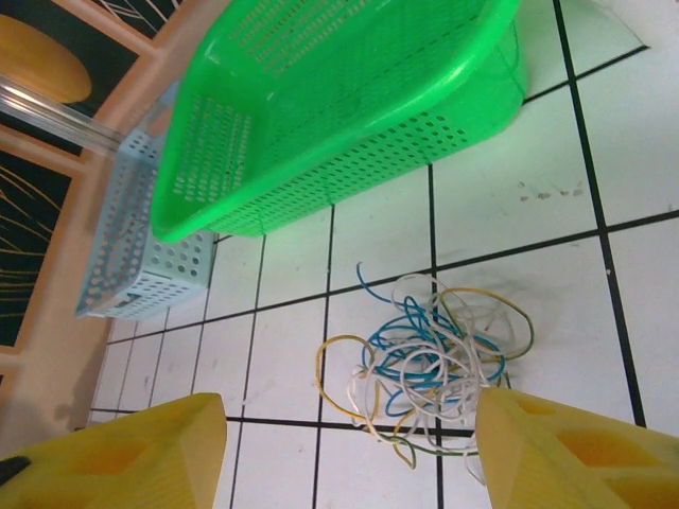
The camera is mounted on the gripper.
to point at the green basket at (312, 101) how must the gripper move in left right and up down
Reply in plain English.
Translate 1.3 inches to the left and 1.0 inches up.
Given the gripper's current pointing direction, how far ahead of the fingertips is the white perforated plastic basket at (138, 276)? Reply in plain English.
The white perforated plastic basket at (138, 276) is 12.0 inches ahead.
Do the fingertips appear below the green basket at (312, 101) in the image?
Yes.
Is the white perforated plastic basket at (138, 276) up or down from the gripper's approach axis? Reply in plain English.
In the gripper frame, pointing straight at the white perforated plastic basket at (138, 276) requires the gripper to move down.
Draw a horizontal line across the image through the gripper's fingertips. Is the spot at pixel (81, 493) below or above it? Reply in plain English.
The spot at pixel (81, 493) appears below the gripper's fingertips in the image.
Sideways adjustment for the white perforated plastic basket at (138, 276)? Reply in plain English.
Looks like 8.2 inches to the left.
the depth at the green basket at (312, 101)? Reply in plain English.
Close to 17.4 inches.
